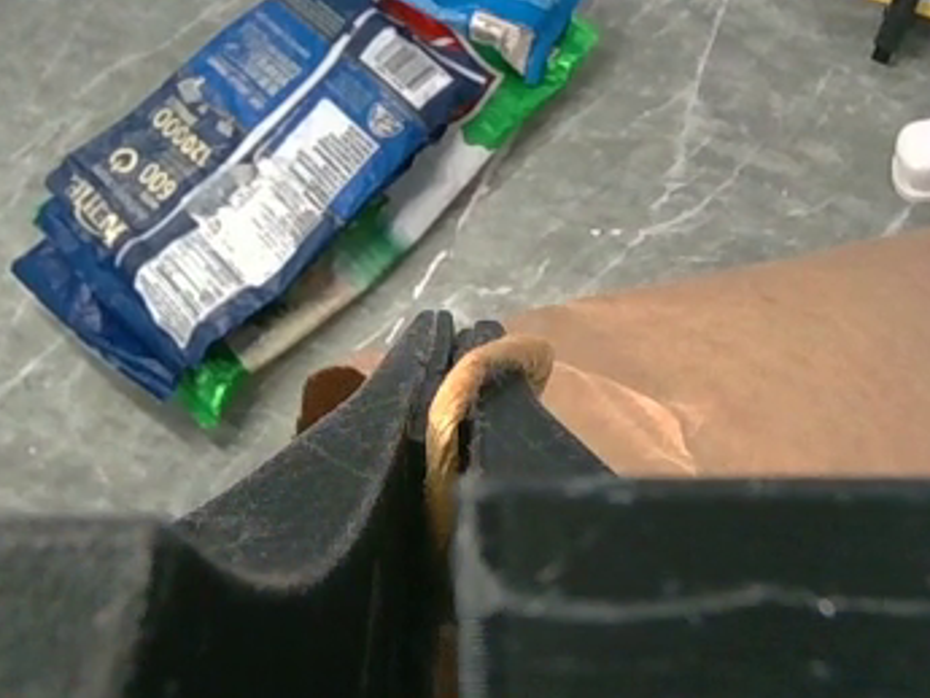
Moving sideways, through which edge could the dark blue pack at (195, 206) leave the frame only after the longer trip: right or left?
A) left B) right
B
If the robot shifts sideways to the camera's right, does it go away from or toward the dark blue pack?
A) away from B) toward
A
